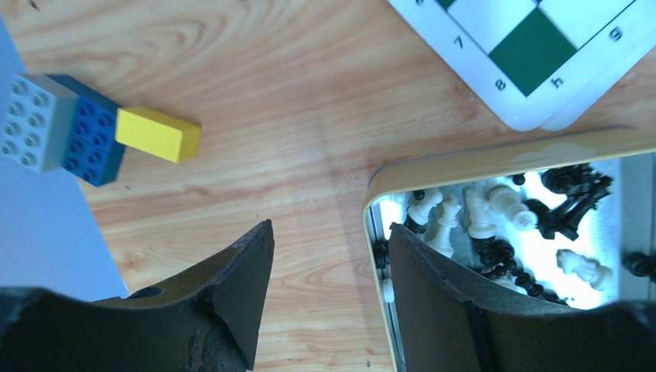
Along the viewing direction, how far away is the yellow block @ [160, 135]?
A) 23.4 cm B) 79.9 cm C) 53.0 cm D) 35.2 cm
A) 23.4 cm
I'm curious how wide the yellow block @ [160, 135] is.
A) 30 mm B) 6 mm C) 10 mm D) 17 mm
A) 30 mm
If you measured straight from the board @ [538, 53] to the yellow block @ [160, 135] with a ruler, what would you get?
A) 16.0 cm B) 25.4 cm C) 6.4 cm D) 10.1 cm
B) 25.4 cm
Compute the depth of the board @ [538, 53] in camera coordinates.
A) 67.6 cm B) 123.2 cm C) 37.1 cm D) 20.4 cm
D) 20.4 cm
